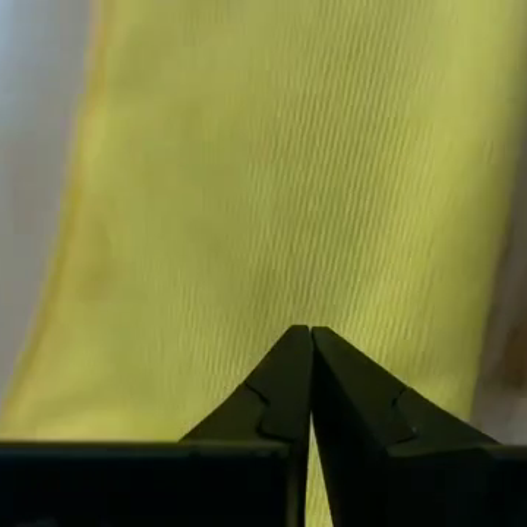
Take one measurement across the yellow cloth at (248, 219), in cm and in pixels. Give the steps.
True span ≈ 15.2 cm
Endpoints: (63, 219), (505, 219)
Apparent span = 505 − 63 = 442 px
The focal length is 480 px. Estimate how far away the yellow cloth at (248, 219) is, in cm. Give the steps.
Depth = focal length × true span ÷ apparent span = 480 × 15.2 ÷ 442 = 16.5 cm
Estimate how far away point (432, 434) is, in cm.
6.1
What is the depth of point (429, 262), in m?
0.15
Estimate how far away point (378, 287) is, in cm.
14.7
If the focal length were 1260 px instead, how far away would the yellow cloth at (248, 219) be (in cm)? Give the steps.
Depth = focal length × true span ÷ apparent span = 1260 × 15.2 ÷ 442 = 43.3 cm
